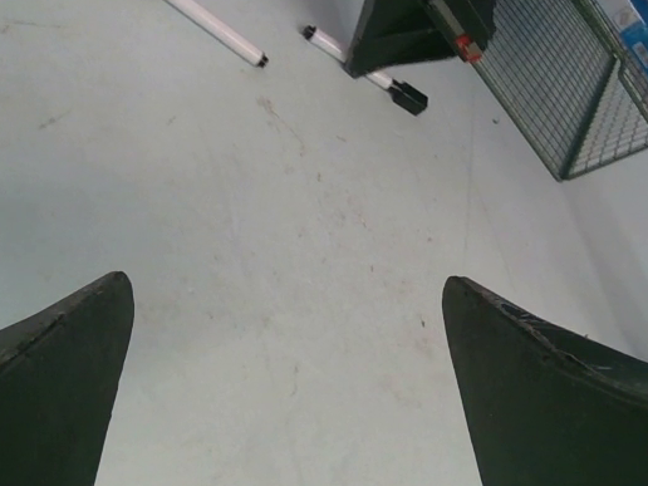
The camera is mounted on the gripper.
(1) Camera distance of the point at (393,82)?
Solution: around 38.3 centimetres
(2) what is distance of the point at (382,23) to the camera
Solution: around 32.0 centimetres
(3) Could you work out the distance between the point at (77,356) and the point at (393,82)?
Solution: around 32.3 centimetres
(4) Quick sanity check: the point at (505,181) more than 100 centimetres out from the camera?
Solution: nope
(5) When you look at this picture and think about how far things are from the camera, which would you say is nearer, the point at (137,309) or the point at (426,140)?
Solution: the point at (137,309)
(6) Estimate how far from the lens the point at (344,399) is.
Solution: around 28.5 centimetres
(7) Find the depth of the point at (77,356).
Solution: around 10.9 centimetres
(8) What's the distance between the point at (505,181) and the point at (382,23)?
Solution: around 18.8 centimetres
